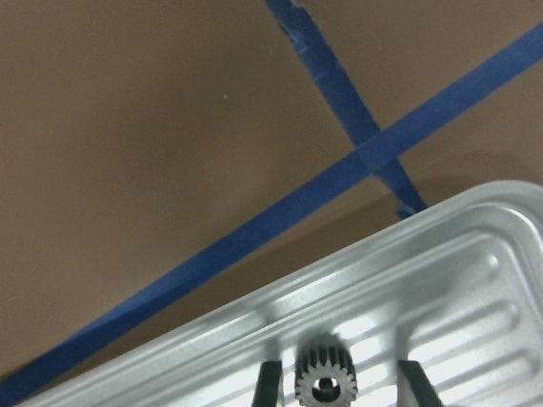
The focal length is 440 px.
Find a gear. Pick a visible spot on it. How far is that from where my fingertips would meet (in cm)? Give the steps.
Where the fingertips would meet: at (339, 387), depth ≈ 16.0 cm
Gear: at (325, 380), depth ≈ 15.1 cm
Forward = object depth − fingertip depth = 15.1 − 16.0 = -0.9 cm
Right of the fingertips ≈ -0.5 cm
Down from the fingertips ≈ -0.5 cm
Total distance = √(forward² + right² + down²) = √((-0.9)² + (-0.5)² + (-0.5)²) = 1.1 cm
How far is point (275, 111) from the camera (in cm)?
14.7
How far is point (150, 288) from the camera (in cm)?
15.7
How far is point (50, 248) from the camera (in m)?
0.15
